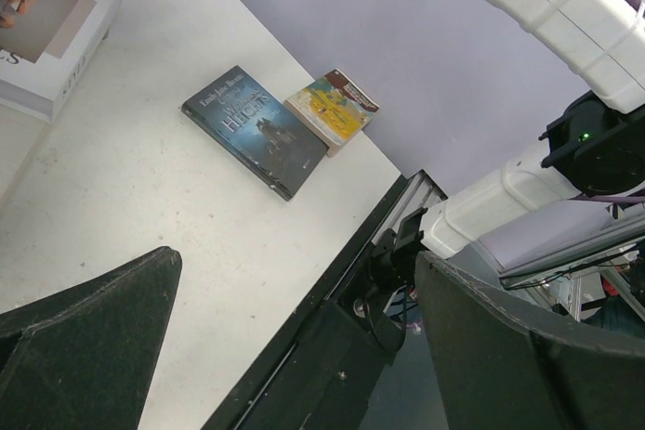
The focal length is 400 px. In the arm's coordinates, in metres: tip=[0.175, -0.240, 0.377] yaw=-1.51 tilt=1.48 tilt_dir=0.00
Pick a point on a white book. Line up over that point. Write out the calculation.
White book: at (8, 35)
Where the gripper would land: (116, 392)
Error right in the picture ≈ -0.204 m
Error up in the picture ≈ 0.305 m
Picture right, in the arm's axes = (cos(yaw), sin(yaw)) = (cos(-1.51), sin(-1.51)) = (0.061, -0.998)
Picture up, in the arm's axes = (-sin(yaw), cos(yaw)) = (0.998, 0.061)
Move = error right · picture right + error up · picture up = -0.204 · (0.061, -0.998) + 0.305 · (0.998, 0.061) = (0.292, 0.222) m
Goal = tip + move = (0.175, -0.240) + (0.292, 0.222) = (0.467, -0.018) m
Distance to move = √(0.292² + 0.222²) = 0.367 m
Already lined up (within 0.02 m)? 0.367 ≥ 0.02, so no
